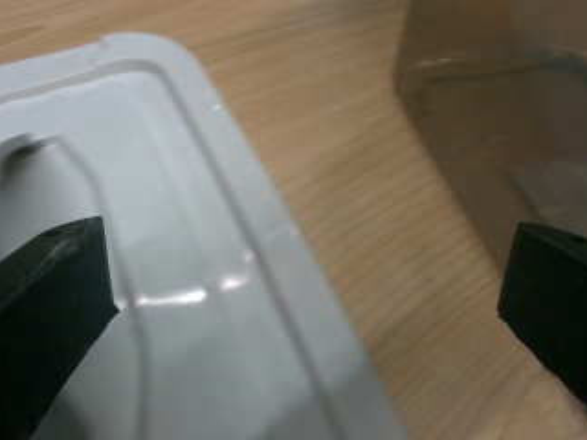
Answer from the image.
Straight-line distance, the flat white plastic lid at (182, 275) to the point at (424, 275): 9 centimetres.
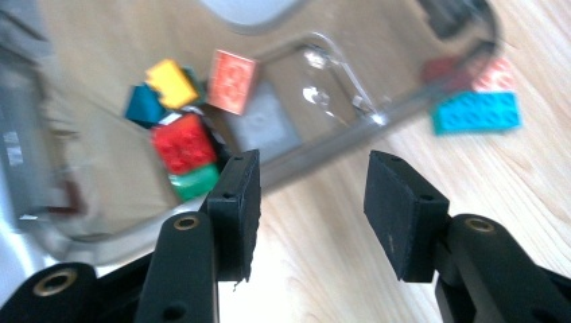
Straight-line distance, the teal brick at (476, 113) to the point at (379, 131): 16 centimetres.
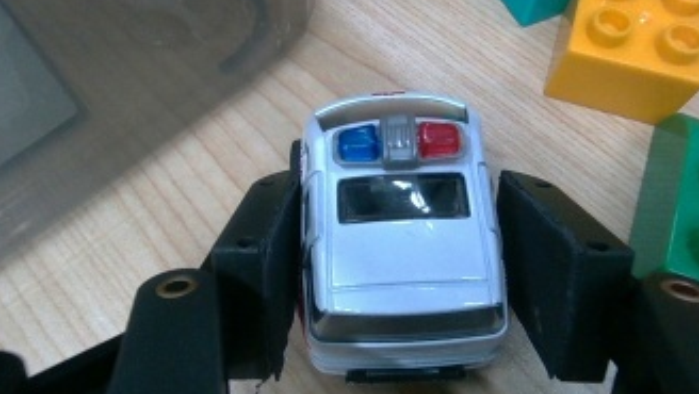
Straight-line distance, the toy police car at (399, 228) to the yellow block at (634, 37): 8 centimetres.
